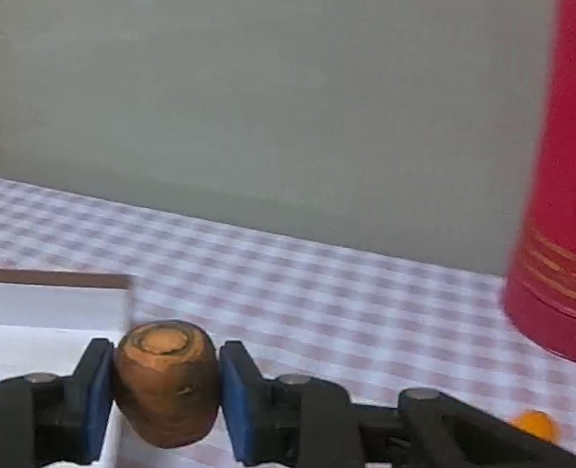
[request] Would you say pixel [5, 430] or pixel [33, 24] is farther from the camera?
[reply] pixel [33, 24]
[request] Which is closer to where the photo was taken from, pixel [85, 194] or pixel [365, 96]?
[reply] pixel [365, 96]
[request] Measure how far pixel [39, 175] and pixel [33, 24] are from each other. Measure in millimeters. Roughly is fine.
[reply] 189
